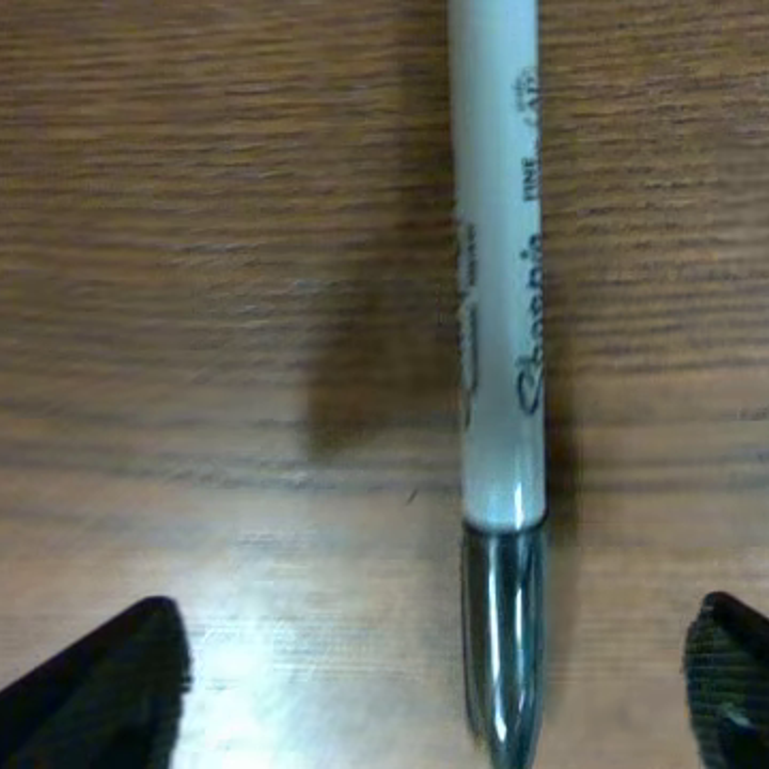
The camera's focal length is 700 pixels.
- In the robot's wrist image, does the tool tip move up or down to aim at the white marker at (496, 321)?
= up
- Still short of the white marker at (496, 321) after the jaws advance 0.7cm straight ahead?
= Yes.
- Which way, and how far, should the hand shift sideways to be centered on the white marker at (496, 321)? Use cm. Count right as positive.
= 0.8
